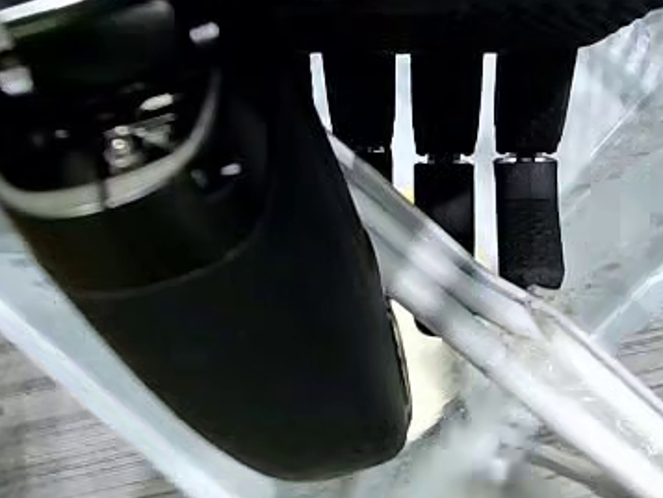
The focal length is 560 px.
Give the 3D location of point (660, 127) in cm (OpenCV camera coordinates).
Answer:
(18.8, -7.0, 29.7)

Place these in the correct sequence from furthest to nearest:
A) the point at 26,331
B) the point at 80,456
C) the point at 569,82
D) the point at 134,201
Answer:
the point at 80,456
the point at 26,331
the point at 569,82
the point at 134,201

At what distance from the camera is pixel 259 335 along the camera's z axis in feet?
0.232

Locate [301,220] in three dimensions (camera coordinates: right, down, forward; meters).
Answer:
(-0.003, -0.004, 0.066)

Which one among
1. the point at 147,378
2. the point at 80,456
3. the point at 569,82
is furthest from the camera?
the point at 80,456

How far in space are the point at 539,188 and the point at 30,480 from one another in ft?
2.366

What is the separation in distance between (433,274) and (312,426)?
0.040m

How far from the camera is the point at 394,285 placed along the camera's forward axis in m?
0.109

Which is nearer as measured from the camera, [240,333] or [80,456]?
[240,333]

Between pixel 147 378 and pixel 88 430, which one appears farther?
pixel 88 430

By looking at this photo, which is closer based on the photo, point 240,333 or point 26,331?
point 240,333

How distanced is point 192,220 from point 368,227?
55mm

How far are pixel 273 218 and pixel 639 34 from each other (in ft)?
1.121

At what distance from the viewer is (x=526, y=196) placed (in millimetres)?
117

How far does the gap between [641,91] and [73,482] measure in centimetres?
68.0

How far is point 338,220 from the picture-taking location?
7.2 centimetres

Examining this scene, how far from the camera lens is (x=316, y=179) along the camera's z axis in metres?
0.067

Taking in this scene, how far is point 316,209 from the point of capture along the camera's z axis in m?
0.068

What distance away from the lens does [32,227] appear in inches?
2.32

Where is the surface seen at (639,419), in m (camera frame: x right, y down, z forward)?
(0.068, 0.038, 0.118)

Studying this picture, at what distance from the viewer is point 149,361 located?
0.072 meters

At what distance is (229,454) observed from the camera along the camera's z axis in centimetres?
9.0

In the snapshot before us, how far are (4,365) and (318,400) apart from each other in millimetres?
750
